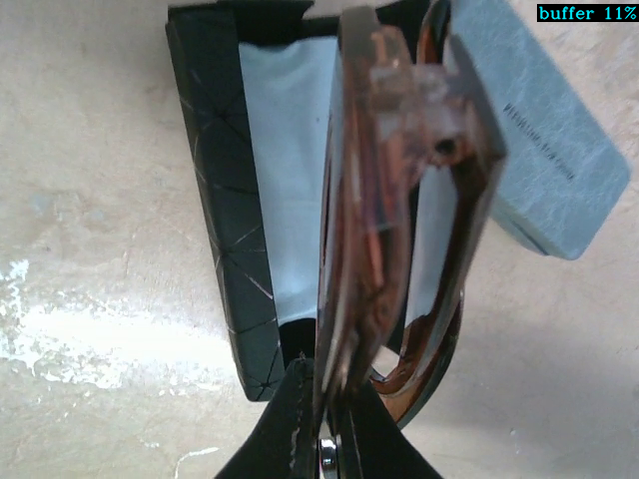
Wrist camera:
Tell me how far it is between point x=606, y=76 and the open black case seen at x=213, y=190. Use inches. 10.1 in
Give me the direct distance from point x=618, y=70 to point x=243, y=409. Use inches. 12.2 in
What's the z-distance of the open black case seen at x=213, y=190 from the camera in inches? 5.7 in
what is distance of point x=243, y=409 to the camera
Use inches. 8.3 in
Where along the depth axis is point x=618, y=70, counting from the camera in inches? 9.7 in
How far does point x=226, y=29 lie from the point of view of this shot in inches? 5.2 in
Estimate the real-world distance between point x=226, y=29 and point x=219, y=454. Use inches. 8.2 in
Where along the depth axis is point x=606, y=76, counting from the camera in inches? 9.6 in
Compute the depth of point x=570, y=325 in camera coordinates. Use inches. 12.1 in
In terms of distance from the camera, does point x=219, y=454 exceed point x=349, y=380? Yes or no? Yes
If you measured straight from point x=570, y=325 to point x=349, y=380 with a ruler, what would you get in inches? 12.0 in
